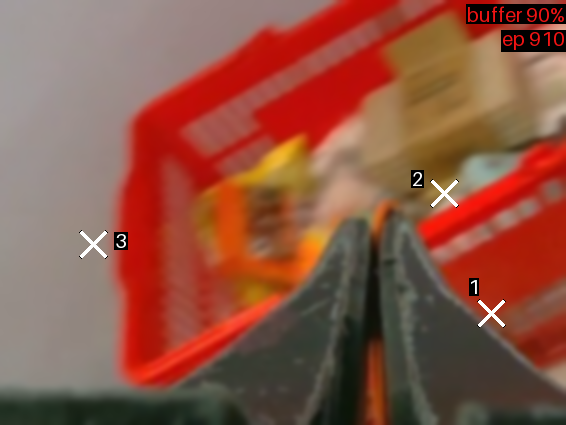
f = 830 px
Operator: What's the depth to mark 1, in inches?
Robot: about 22.9 inches
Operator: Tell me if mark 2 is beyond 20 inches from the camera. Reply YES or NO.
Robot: YES
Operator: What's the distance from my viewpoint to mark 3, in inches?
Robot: about 34.2 inches
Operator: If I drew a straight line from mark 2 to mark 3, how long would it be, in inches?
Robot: about 14.5 inches
